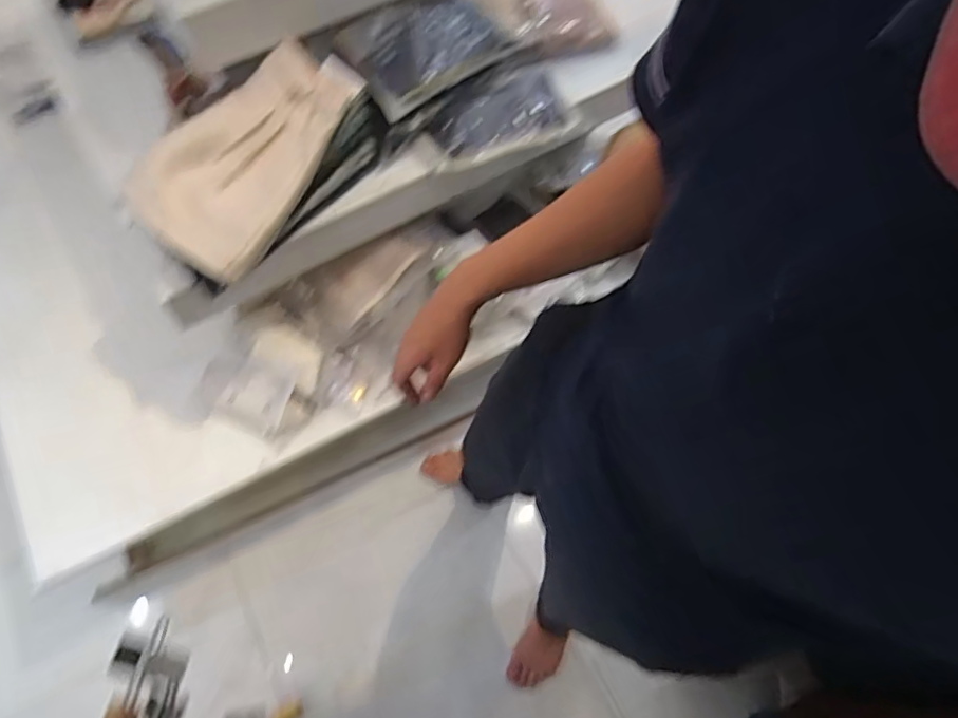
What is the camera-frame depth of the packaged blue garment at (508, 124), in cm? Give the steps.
Opposite edges: (429, 140), (560, 95)
Actual size across the line of sight ≈ 27.5 cm
Apparent size = √((560 - 429)² + (140 - 95)²) = 139 px
Focal length ≈ 600 px
Distance = focal length · actual size / apparent size = 600 · 27.5 / 139 = 118.7 cm
